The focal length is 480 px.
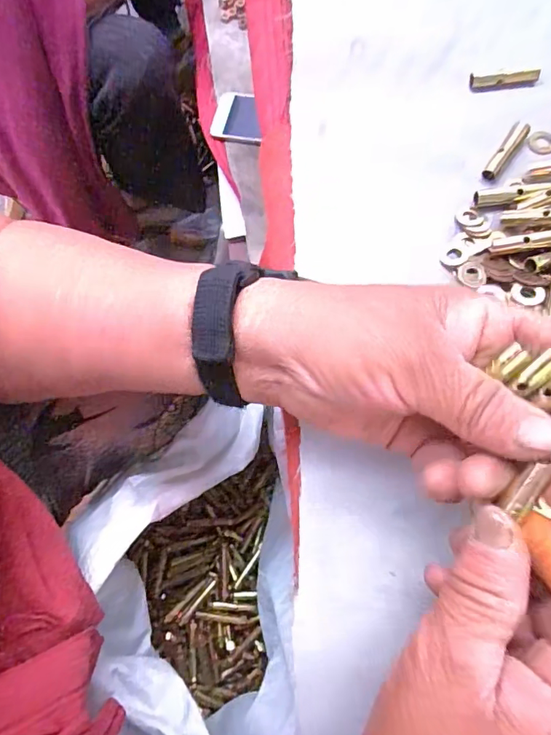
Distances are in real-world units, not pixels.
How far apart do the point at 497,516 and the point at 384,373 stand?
60 mm

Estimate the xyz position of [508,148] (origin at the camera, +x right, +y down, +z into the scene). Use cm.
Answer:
(14.5, -13.7, 29.7)

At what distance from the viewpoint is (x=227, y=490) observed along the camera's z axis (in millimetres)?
565

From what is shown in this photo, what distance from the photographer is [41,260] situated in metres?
0.26

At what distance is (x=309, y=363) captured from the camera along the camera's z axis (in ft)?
0.61

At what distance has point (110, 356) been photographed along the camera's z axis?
242 millimetres

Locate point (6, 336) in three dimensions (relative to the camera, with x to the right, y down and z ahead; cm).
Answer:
(-14.5, -1.7, 25.4)

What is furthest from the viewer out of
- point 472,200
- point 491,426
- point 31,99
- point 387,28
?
point 31,99

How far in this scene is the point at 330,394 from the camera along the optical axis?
189mm

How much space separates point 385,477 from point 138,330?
5.74 inches

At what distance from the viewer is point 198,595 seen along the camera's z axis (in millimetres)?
506

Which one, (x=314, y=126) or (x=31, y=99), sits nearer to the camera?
(x=314, y=126)

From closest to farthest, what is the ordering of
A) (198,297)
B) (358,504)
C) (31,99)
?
(198,297) → (358,504) → (31,99)

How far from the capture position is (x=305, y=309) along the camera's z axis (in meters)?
0.19

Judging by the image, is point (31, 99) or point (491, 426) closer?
point (491, 426)

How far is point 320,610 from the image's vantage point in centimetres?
23.7

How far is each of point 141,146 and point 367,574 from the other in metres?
0.74

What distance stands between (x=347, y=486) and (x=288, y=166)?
209 millimetres

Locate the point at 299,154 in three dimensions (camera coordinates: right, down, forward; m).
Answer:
(0.016, -0.141, 0.313)

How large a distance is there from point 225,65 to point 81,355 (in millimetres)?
537

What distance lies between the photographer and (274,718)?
30.2cm

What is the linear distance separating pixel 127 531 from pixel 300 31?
372 millimetres

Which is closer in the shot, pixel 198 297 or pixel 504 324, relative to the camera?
pixel 504 324
